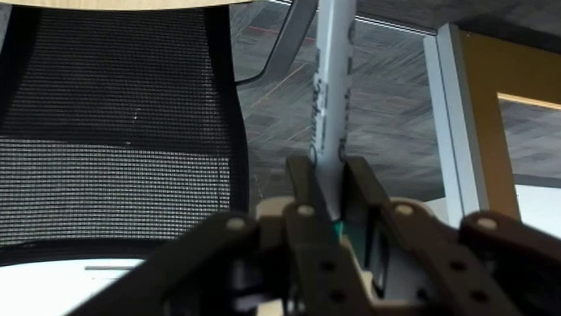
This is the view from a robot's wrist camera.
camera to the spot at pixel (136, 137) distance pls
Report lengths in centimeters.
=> ~85.5 cm
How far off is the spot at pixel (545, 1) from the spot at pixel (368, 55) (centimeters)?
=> ~68.9 cm
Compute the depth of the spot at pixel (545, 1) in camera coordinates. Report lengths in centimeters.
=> ~193.1 cm
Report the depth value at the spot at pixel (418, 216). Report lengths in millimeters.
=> ~130 mm
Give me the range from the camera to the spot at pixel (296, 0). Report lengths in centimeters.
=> ~69.3 cm
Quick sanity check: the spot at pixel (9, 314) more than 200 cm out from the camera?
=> yes
